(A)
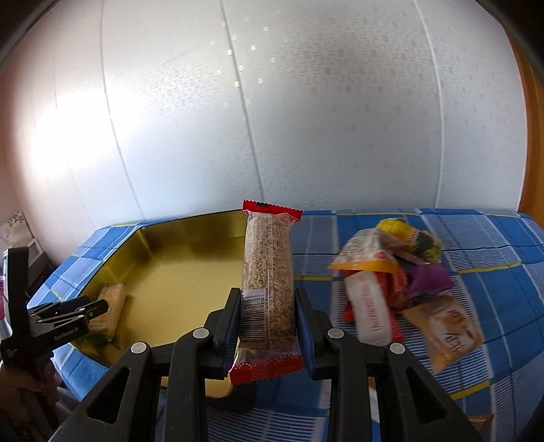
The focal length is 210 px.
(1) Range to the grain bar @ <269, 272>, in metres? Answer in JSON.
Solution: {"answer_m": 0.112}
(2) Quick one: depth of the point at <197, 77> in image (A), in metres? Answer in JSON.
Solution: {"answer_m": 0.314}
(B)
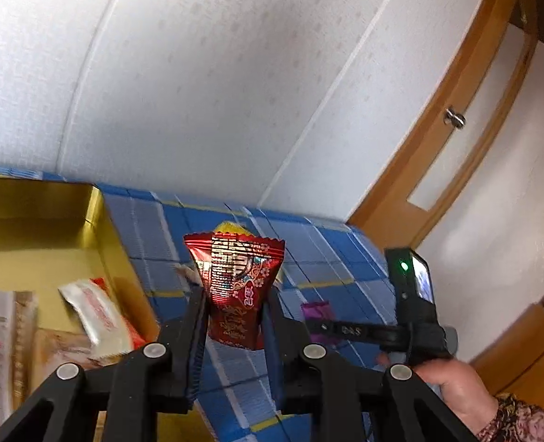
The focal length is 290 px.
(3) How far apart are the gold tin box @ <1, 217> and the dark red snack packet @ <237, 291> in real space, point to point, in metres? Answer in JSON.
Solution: {"answer_m": 0.278}
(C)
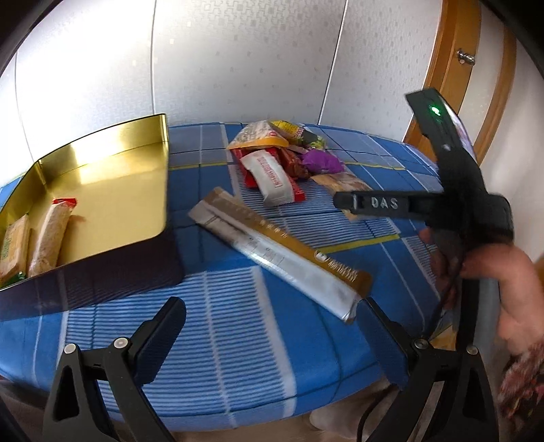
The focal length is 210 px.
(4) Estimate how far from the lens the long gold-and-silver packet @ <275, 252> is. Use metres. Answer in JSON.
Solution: {"answer_m": 0.166}
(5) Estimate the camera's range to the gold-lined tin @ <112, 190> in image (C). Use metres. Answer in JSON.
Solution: {"answer_m": 0.199}
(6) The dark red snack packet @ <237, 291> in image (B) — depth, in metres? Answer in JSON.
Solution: {"answer_m": 0.107}
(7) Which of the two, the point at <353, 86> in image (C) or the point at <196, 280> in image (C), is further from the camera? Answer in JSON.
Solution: {"answer": "point at <353, 86> in image (C)"}
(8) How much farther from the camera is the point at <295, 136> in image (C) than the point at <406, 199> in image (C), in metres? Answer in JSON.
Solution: {"answer_m": 0.180}
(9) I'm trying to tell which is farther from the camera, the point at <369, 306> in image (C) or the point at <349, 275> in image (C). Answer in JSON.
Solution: {"answer": "point at <349, 275> in image (C)"}
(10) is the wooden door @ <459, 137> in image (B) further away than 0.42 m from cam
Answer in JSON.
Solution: {"answer": true}
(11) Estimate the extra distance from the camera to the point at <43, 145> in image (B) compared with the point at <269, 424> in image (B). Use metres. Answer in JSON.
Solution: {"answer_m": 0.072}
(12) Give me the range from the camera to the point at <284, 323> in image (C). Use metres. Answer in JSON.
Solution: {"answer_m": 0.135}
